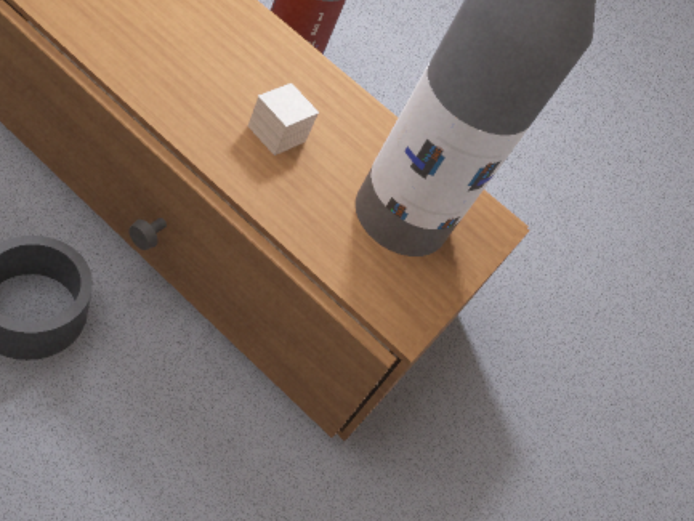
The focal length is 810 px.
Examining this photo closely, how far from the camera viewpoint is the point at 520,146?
3.512 feet

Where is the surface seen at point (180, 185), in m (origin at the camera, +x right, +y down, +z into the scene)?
(-0.138, -0.063, 0.668)

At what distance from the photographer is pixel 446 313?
26.09 inches

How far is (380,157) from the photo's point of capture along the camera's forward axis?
25.60 inches

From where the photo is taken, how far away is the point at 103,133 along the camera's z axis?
0.698 m

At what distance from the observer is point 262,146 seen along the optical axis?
698mm

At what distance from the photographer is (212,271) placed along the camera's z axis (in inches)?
27.88

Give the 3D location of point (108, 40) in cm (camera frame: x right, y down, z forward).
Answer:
(-21.2, -19.5, 70.7)

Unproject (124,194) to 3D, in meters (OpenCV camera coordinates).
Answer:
(-0.202, -0.060, 0.731)

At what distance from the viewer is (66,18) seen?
2.316 ft

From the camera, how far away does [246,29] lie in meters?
0.778

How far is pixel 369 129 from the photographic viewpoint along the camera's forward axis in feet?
2.483
